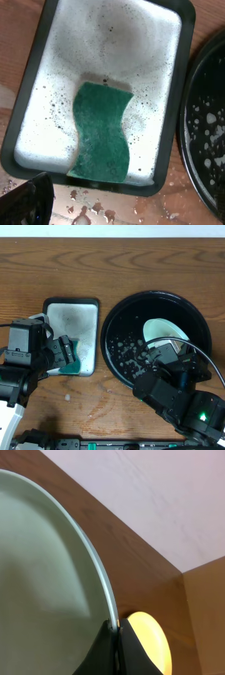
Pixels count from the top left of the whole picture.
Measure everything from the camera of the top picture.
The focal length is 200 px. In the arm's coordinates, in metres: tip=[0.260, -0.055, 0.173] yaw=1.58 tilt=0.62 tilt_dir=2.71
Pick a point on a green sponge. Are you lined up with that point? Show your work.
Green sponge: at (100, 135)
Spot straight below the gripper: (96, 153)
Offset right in the picture ≈ 0.004 m
Offset up in the picture ≈ 0.021 m
Picture right, in the arm's axes = (cos(yaw), sin(yaw)) = (cos(1.58), sin(1.58)) = (-0.009, 1.000)
Picture up, in the arm's axes = (-sin(yaw), cos(yaw)) = (-1.000, -0.009)
Move = offset right × picture right + offset up × picture up = 0.004 × (-0.009, 1.000) + 0.021 × (-1.000, -0.009) = (-0.021, 0.004) m
New position = tip + move = (0.260, -0.055) + (-0.021, 0.004) = (0.239, -0.051) m
Length of the move = √((-0.021)² + 0.004²) = 0.021 m
Lined up (within 0.02 m)? 0.021 ≥ 0.02, so no
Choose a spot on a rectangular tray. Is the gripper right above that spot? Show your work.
Rectangular tray: at (179, 74)
Spot straight below the gripper: (96, 153)
Offset right in the picture ≈ 0.117 m
Offset up in the picture ≈ 0.108 m
Picture right, in the arm's axes = (cos(yaw), sin(yaw)) = (cos(1.58), sin(1.58)) = (-0.009, 1.000)
Picture up, in the arm's axes = (-sin(yaw), cos(yaw)) = (-1.000, -0.009)
Move = offset right × picture right + offset up × picture up = 0.117 × (-0.009, 1.000) + 0.108 × (-1.000, -0.009) = (-0.109, 0.116) m
New position = tip + move = (0.260, -0.055) + (-0.109, 0.116) = (0.151, 0.061) m
Length of the move = √((-0.109)² + 0.116²) = 0.159 m
Lined up (within 0.02 m)? 0.159 ≥ 0.02, so no
